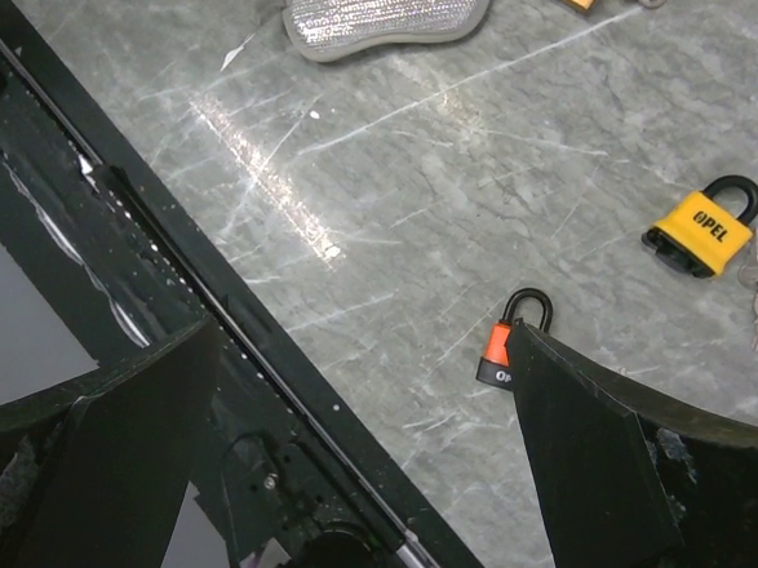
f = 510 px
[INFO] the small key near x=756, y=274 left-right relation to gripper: right
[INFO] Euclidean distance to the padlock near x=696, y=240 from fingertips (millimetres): 260
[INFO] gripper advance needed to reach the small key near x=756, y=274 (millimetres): 130
